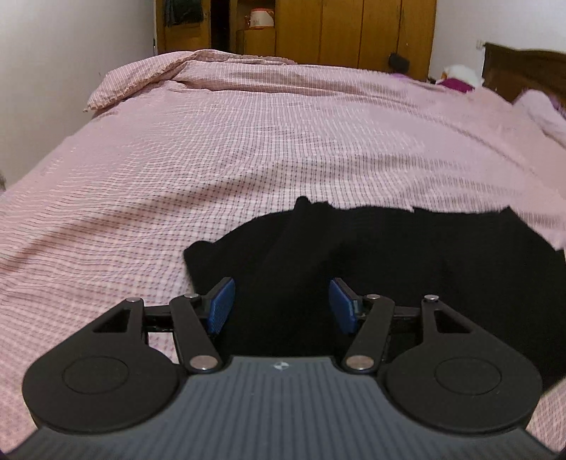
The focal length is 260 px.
From the lens, the bed near (x=247, y=149) is about 0.386 m away.
The image puts pixel (x=310, y=15) at a depth of 1.991 m.
Weighing pixel (x=253, y=70) against pixel (x=295, y=36) for camera distance, the nearer is pixel (x=253, y=70).
